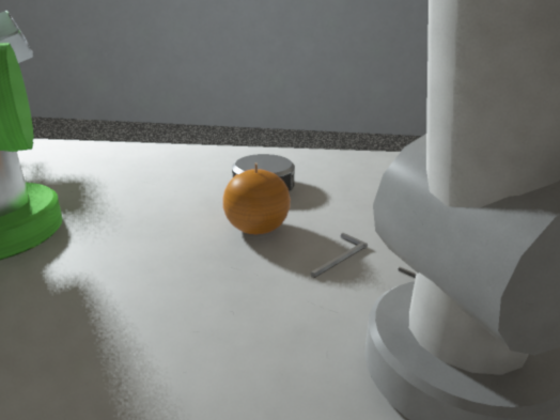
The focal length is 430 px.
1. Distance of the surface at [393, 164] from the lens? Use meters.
0.270
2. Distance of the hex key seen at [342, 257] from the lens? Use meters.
0.421
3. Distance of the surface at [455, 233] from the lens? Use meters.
0.219
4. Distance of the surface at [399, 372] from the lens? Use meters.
0.259
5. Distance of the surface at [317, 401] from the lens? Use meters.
0.277
